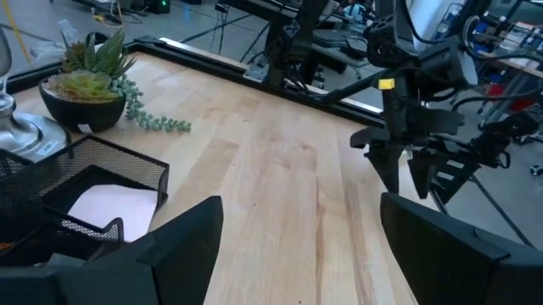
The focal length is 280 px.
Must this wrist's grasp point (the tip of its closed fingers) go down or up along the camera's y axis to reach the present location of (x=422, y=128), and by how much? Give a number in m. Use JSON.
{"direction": "up", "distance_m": 0.059}

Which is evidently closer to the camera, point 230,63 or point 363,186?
point 363,186

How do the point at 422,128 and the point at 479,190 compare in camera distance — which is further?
the point at 479,190

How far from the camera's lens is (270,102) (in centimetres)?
67.8

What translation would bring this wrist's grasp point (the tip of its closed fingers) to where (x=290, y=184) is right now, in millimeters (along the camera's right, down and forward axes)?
(16, 26, 319)

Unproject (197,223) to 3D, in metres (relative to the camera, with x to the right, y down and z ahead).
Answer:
(-0.022, 0.020, 0.081)

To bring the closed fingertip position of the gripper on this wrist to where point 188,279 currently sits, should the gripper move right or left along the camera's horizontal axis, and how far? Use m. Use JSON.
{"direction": "left", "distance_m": 0.034}

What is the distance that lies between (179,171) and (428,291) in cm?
35.1

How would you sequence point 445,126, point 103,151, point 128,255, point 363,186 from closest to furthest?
point 128,255, point 103,151, point 445,126, point 363,186

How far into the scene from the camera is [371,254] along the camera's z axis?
353 mm

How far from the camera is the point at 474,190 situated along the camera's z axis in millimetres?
2524

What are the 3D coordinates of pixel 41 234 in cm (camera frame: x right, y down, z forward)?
(-19.0, 6.5, 22.2)

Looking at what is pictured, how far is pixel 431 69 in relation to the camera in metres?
0.398

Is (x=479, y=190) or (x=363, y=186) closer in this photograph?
(x=363, y=186)

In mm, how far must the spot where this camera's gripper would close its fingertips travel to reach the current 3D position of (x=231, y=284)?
199

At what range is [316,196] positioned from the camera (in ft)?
1.386

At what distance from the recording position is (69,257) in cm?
22.6

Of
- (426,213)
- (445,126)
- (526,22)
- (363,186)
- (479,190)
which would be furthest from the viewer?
(526,22)

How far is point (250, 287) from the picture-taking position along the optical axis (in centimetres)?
27.1

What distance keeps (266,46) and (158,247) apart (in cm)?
70.3

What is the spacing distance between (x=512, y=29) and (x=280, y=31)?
5.475 meters

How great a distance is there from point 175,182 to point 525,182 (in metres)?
3.913

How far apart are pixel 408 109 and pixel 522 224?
104.55 inches

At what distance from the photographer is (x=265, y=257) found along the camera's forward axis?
0.307m

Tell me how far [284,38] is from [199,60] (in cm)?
24.2

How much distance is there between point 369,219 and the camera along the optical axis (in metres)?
0.411

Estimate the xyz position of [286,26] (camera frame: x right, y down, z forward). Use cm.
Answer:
(2.9, -29.8, 63.3)
